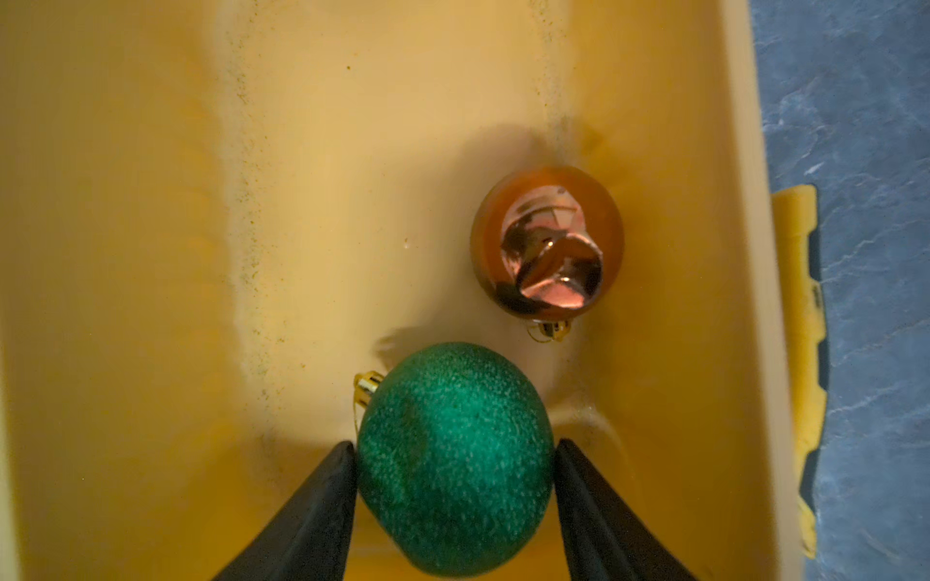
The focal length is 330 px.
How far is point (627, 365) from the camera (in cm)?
10.9
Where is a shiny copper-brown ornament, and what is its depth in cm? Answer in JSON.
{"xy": [547, 228], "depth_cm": 8.9}
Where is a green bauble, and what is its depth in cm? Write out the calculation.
Pixel: (457, 430)
Endpoints: (358, 459), (551, 459)
Span in pixels = 551 - 358 = 193 px
Physical span ≈ 4.8 cm
Distance = focal length · physical span / span in pixels = 330 · 4.8 / 193 = 8.2 cm
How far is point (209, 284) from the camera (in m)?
0.117
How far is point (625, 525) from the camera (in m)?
0.065
